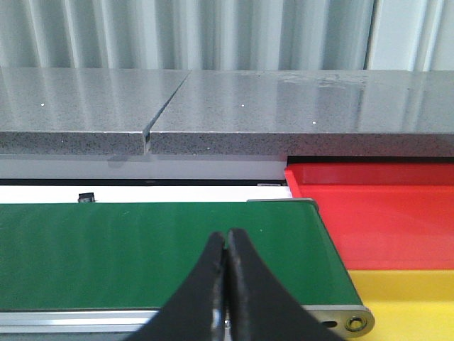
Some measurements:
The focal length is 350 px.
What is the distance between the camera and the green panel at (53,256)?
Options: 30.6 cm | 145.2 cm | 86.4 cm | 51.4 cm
30.6 cm
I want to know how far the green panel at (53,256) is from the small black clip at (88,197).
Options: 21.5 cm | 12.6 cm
21.5 cm
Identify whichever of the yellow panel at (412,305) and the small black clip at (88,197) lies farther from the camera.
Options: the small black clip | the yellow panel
the small black clip
